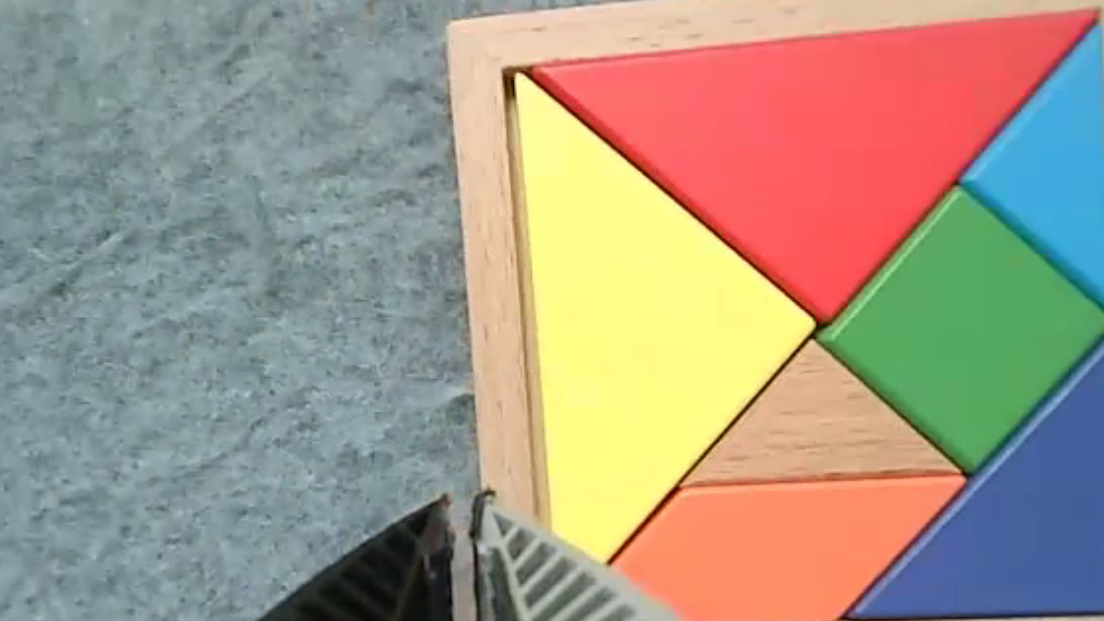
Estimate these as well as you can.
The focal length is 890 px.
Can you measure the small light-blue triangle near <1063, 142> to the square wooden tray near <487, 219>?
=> 9.7 centimeters.
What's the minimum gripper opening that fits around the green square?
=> 3.4 centimeters.
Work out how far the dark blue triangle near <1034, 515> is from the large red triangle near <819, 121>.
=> 7.6 centimeters.
